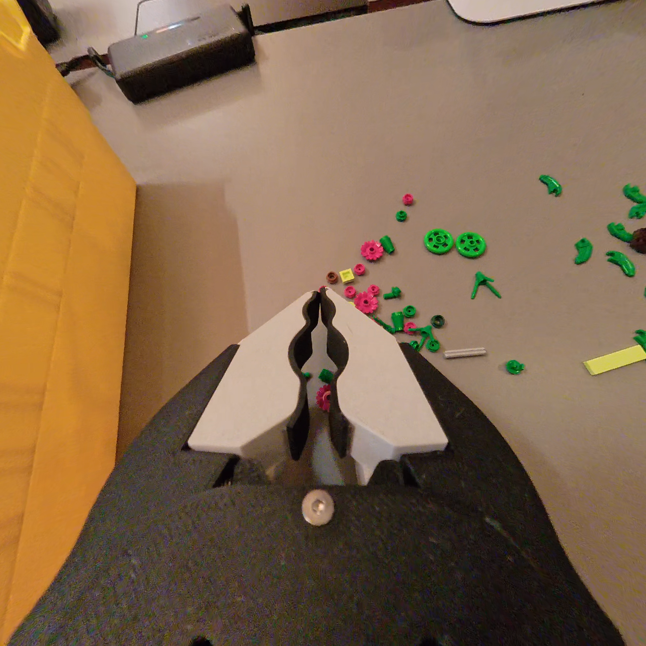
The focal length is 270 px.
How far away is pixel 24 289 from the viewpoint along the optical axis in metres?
0.115

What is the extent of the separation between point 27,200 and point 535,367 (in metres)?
0.269

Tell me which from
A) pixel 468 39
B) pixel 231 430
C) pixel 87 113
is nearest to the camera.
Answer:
pixel 231 430

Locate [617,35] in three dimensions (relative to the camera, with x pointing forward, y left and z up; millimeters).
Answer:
(241, -262, 256)

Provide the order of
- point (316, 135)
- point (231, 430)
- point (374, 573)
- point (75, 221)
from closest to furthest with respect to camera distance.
point (374, 573) → point (231, 430) → point (75, 221) → point (316, 135)

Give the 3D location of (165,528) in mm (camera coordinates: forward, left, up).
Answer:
(47, 27, -36)

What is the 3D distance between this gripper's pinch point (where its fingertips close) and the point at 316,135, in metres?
0.163

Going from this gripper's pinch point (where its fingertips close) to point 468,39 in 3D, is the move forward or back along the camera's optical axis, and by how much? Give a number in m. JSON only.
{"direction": "forward", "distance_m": 0.103}

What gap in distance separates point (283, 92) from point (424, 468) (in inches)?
12.45

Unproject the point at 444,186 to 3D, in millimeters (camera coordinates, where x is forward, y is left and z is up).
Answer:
(202, -90, 102)

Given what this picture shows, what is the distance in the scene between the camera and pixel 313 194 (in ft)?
0.685

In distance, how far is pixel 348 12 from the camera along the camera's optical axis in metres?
0.290

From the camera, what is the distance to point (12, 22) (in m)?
0.135

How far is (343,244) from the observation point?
192 mm

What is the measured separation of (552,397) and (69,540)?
24.5 cm

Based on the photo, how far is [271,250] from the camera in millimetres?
194

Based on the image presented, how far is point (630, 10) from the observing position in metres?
0.252

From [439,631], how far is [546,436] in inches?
5.82

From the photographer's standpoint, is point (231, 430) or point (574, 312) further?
point (574, 312)

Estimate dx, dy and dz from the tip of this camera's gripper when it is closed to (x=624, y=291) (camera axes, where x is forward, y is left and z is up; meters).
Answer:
(0.013, -0.184, 0.005)

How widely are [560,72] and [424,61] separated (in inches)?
4.51

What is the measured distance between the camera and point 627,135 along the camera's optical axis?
20.5 centimetres

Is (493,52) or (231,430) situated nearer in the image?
(231,430)

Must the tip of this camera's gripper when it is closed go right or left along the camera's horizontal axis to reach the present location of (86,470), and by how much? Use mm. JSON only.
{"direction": "left", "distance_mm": 116}

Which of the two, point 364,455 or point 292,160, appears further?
point 292,160

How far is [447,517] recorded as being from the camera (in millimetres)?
49

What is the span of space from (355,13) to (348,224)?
274 mm
